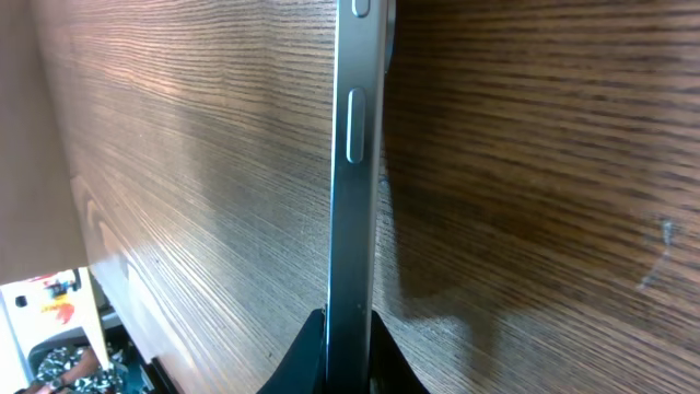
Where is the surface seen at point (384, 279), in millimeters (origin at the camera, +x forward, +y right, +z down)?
(137, 15, 32)

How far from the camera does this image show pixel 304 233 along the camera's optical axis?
168 mm

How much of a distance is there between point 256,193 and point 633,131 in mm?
160

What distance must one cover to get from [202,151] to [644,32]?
0.22 meters

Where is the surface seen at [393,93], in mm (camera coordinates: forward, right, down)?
(116, 15, -33)

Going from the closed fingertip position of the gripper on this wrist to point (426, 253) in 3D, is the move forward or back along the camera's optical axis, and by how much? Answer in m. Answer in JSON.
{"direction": "forward", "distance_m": 0.026}

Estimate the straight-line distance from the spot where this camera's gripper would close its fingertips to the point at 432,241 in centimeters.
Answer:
4.2

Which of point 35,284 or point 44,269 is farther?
point 35,284

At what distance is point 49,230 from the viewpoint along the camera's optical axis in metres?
0.66

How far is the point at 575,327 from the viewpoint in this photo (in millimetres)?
92

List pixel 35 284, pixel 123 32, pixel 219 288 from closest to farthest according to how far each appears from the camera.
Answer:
pixel 219 288
pixel 123 32
pixel 35 284

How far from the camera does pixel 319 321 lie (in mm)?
83

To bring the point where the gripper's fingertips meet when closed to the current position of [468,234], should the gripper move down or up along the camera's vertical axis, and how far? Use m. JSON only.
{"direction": "up", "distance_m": 0.023}

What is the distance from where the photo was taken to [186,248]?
0.935 feet

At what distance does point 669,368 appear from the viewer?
80 millimetres

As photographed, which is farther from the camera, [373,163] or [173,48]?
[173,48]

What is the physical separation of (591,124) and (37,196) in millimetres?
828

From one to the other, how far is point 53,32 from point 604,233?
2.112 ft

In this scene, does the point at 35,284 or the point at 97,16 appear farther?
the point at 35,284

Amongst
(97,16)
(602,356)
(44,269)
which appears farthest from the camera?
(44,269)

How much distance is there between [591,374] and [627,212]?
0.148 ft

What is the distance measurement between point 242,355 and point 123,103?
0.812ft

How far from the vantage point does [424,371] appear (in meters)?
0.13

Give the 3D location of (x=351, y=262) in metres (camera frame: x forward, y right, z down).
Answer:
(0.070, 0.001, 0.013)

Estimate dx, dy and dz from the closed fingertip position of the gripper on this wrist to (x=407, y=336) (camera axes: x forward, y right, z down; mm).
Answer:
(41, 23, 19)

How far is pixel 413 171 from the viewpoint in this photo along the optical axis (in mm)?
117

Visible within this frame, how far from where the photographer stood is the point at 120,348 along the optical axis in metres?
2.04
